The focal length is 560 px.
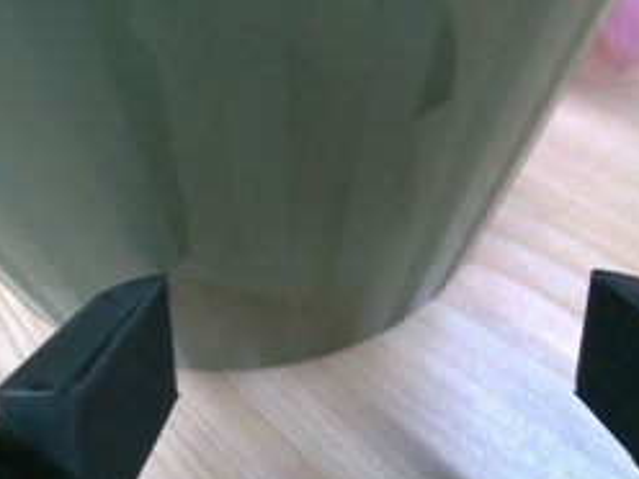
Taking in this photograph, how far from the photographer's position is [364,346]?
142 mm

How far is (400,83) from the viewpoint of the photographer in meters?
0.08

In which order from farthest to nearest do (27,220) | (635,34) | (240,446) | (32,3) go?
1. (635,34)
2. (240,446)
3. (27,220)
4. (32,3)

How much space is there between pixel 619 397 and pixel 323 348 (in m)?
0.07

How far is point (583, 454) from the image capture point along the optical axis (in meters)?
0.13

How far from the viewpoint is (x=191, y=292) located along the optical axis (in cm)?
9.5

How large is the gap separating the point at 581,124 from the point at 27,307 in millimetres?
184

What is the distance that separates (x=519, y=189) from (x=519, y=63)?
98 millimetres

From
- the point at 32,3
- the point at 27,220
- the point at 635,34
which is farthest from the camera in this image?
the point at 635,34

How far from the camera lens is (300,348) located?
0.436 ft

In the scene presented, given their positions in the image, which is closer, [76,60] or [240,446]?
[76,60]

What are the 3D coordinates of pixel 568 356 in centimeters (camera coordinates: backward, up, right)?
(-14.1, -3.0, 6.4)

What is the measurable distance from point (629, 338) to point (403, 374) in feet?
0.22

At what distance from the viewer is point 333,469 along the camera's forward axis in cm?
12.3

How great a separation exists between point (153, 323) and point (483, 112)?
0.06 m

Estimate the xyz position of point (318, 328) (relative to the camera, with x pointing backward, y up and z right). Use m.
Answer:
(-0.128, -0.020, 0.000)

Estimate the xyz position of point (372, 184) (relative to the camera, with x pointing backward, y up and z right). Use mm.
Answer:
(-92, 9, 9)

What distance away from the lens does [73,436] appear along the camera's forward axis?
60 mm

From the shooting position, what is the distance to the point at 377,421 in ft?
0.43

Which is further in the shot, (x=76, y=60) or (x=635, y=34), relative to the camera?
(x=635, y=34)

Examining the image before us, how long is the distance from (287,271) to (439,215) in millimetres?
32

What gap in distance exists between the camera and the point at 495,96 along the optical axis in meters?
0.09

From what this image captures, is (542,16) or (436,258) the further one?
(436,258)
